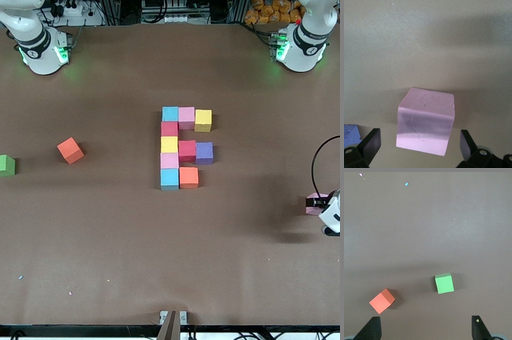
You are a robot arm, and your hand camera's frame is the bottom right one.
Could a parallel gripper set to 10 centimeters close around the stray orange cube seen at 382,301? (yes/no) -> yes
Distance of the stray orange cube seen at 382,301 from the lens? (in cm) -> 57.5 centimeters
